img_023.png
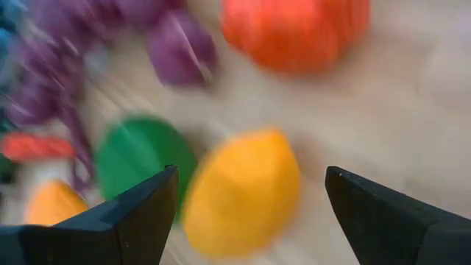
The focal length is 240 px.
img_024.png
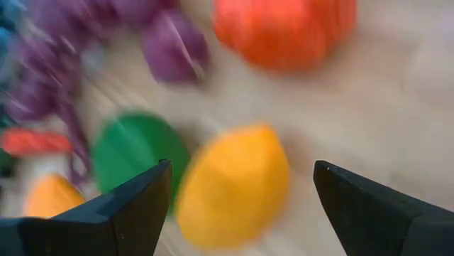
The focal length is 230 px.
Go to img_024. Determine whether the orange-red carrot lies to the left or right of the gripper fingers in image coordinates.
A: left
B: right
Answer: A
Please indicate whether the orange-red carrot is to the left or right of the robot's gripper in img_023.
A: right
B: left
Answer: B
